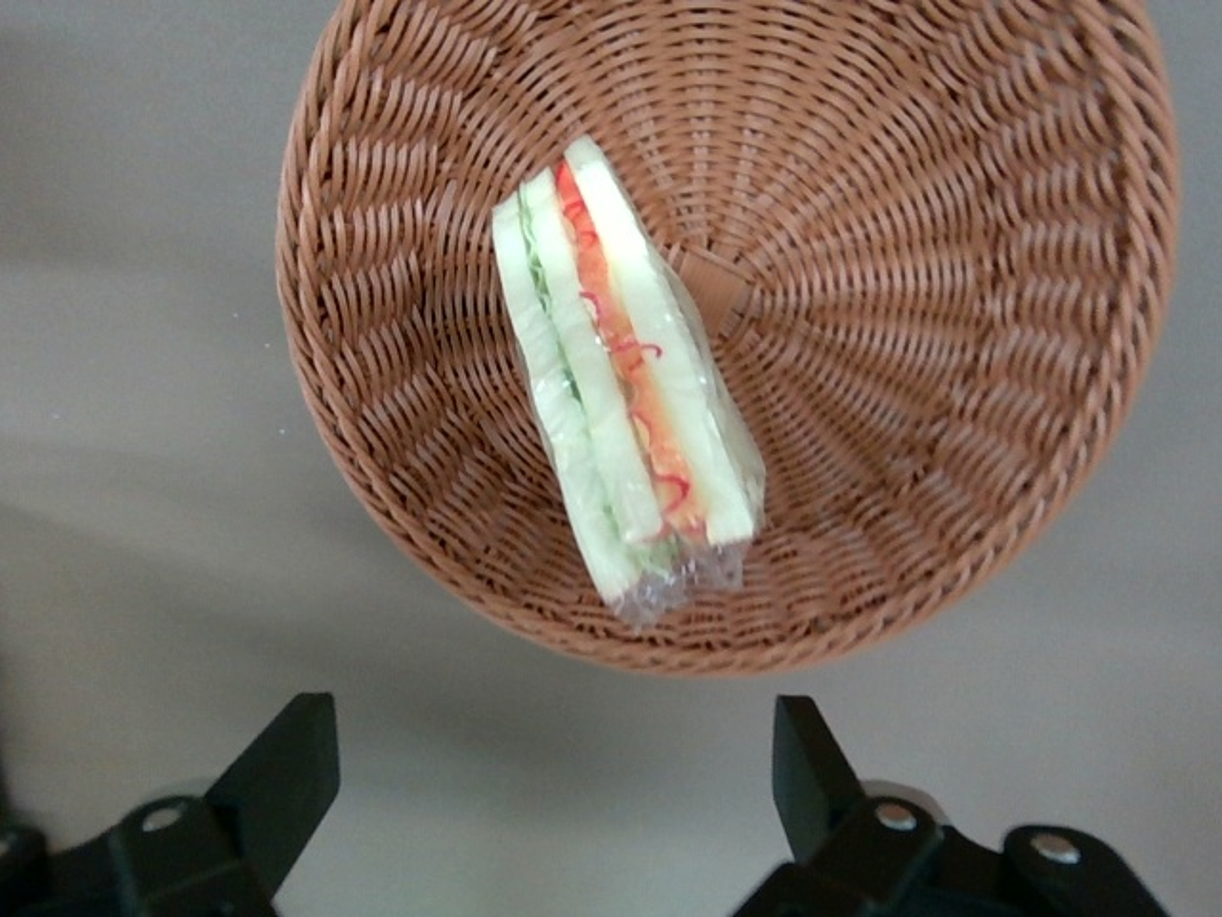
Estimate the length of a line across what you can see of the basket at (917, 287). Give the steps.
True span ~ 29.1 cm
Opposite edges: (289, 337), (1156, 337)
Apparent span = 1156 - 289 = 867 px
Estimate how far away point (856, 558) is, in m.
0.303
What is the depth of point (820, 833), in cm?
11.4
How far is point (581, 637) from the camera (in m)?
0.298
